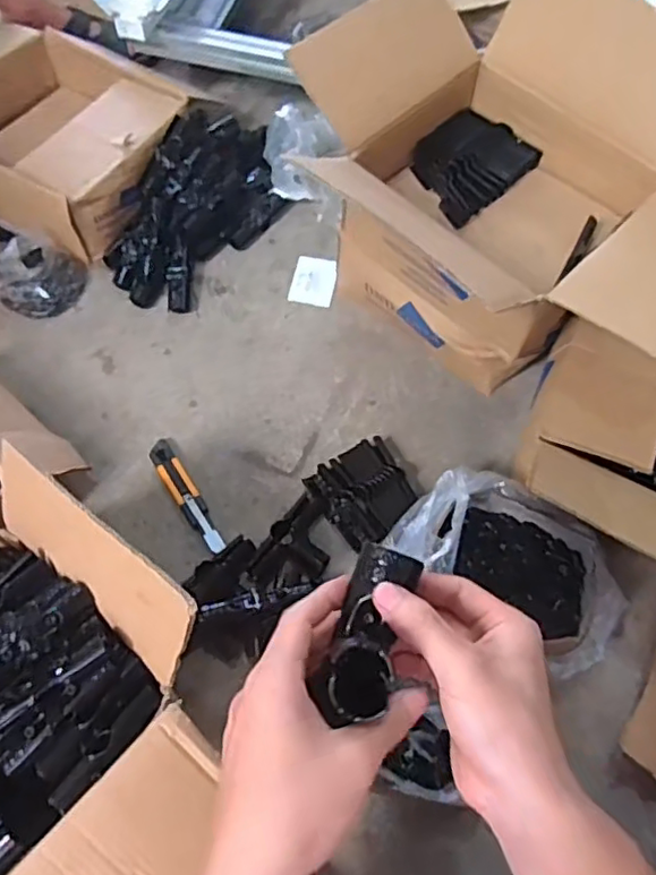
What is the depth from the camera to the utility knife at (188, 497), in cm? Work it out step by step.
Edge pixels: (156, 443), (219, 554)
Actual span across the line of sight ≈ 17.1 cm
Apparent span = sqrt((219 - 156)^2 + (554 - 443)^2) = 128 px
Focal length ≈ 690 px
Distance from the camera = focal length * actual span / apparent span = 690 * 17.1 / 128 = 92.2 cm
